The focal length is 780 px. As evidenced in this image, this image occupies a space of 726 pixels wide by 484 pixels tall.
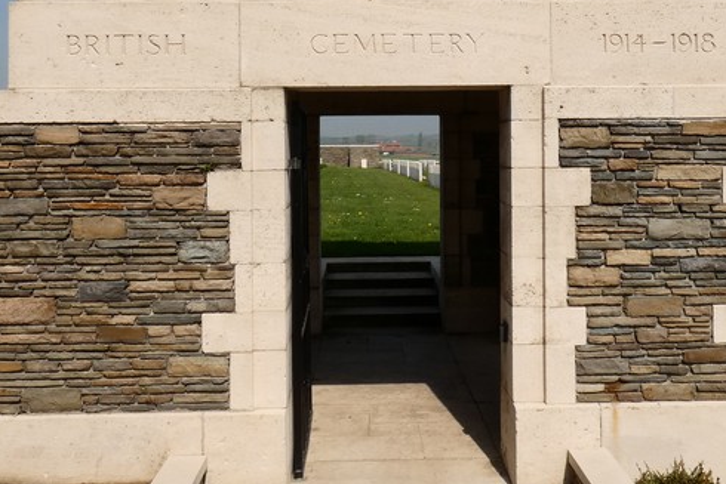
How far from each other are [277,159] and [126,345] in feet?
5.74

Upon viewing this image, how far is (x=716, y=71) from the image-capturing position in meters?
5.63

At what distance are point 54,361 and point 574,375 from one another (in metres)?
3.80

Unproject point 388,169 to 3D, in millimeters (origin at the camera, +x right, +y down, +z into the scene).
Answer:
(1331, -3699, 38856)

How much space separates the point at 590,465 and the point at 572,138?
7.63 ft

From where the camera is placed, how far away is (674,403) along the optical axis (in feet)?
19.3

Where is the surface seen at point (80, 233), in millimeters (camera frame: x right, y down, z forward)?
(-2032, -87, 5823)

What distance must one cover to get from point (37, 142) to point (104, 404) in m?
1.96

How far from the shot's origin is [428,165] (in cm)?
3354

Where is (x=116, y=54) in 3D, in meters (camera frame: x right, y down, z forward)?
(-1.79, -1.38, 5.67)

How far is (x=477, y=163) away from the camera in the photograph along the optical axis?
409 inches

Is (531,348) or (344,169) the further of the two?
(344,169)

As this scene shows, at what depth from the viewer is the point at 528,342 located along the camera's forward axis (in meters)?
5.88

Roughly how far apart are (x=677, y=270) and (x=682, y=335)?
49 centimetres

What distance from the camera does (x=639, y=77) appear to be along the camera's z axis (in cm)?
565

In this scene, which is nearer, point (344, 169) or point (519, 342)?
point (519, 342)

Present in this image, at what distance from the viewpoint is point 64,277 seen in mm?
5876

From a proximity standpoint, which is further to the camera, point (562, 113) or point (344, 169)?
point (344, 169)

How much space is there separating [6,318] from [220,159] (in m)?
1.93

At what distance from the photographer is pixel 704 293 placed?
19.0 ft

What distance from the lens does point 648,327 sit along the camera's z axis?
5.84 meters
